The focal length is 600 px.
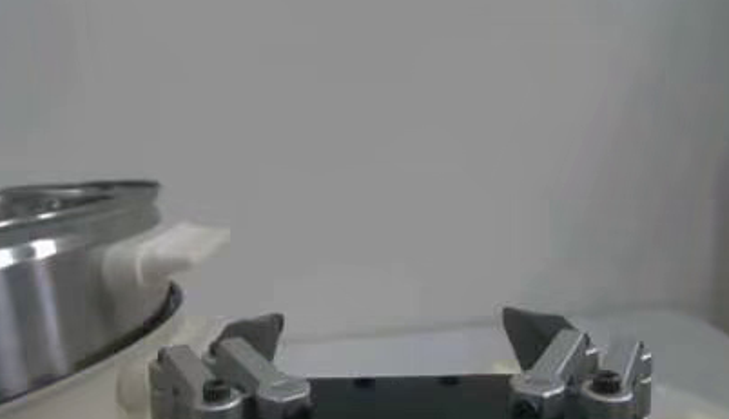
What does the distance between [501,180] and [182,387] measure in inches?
23.62

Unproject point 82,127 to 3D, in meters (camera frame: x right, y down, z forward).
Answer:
(-0.312, -0.091, 0.666)

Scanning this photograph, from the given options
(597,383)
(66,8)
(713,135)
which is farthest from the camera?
(713,135)

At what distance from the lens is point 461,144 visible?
0.705 metres

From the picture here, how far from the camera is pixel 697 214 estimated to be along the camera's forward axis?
29.13 inches

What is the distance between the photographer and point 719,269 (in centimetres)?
74.9

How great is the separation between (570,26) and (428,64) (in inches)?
7.08

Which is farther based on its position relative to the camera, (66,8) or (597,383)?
(66,8)

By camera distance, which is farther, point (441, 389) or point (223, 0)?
point (223, 0)

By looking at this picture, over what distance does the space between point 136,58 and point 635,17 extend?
58.8 centimetres

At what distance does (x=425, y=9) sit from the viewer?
68.6 cm

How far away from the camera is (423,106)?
27.43 inches

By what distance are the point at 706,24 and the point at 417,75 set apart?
370 mm

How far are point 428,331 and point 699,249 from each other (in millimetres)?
364

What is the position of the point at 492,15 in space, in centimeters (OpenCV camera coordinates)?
(15.1, -22.9, 69.5)

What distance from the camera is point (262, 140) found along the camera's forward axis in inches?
26.89

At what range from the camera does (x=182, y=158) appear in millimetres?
678

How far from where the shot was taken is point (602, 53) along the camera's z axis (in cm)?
71.2

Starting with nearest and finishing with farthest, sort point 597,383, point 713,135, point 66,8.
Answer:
point 597,383
point 66,8
point 713,135

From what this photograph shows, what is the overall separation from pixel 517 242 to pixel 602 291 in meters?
0.129

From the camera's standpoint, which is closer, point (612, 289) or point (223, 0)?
point (223, 0)

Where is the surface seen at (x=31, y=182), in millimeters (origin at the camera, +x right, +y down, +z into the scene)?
(-371, -30, 671)

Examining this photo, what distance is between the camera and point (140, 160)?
675 mm
